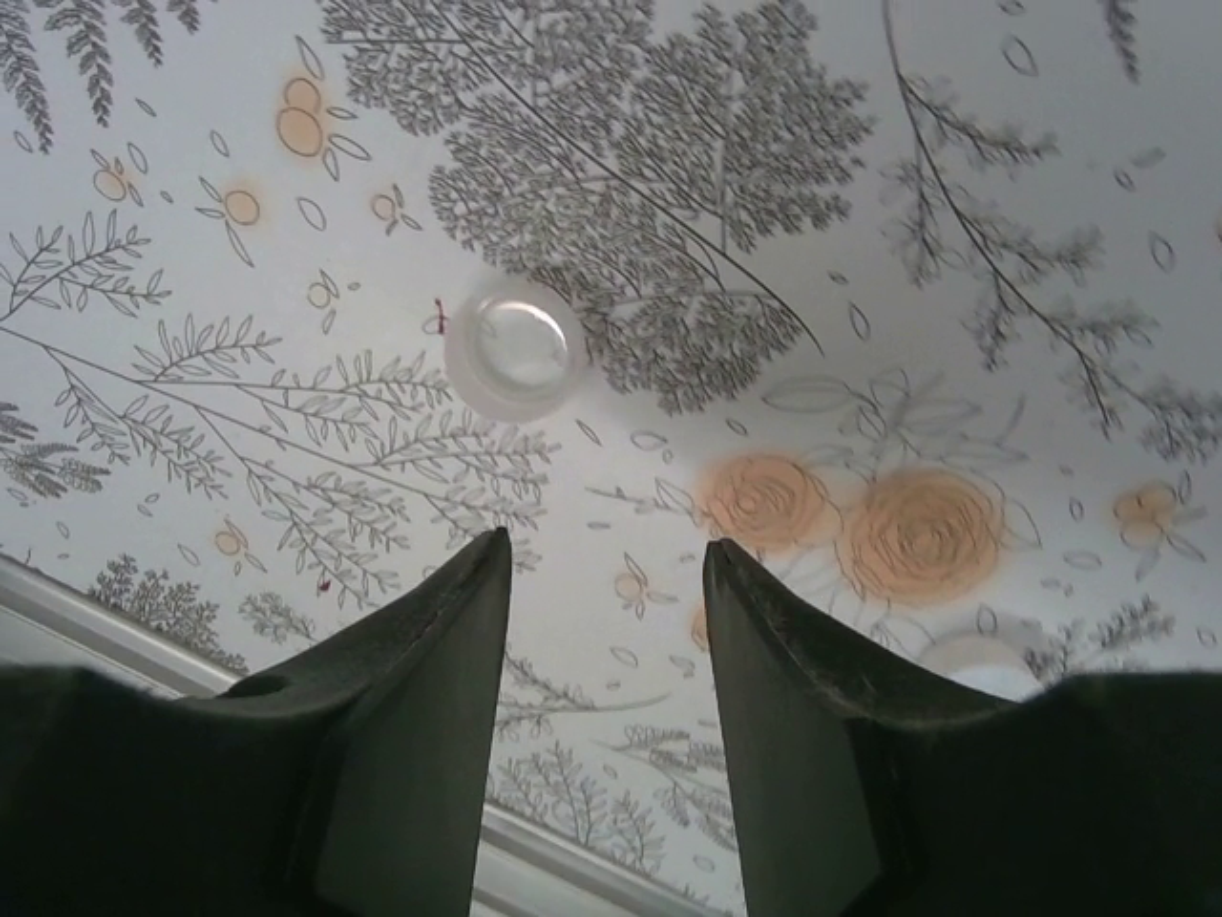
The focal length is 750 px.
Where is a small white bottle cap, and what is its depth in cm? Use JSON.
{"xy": [516, 342], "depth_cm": 18.4}
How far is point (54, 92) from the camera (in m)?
0.175
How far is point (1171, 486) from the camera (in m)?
0.177
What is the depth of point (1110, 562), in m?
0.187
